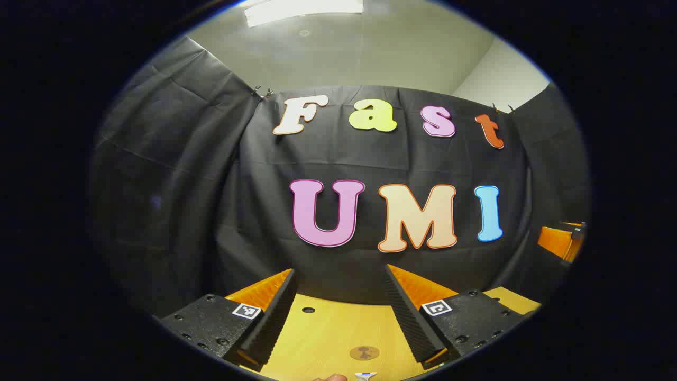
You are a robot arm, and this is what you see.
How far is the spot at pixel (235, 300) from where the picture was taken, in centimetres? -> About 8 centimetres
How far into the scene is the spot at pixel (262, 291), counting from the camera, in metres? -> About 0.10 metres
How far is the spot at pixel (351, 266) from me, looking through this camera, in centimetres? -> About 62 centimetres
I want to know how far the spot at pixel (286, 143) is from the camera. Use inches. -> About 34 inches
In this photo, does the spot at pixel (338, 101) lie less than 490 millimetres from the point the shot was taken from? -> No
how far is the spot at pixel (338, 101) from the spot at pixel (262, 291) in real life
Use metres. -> About 1.10 metres
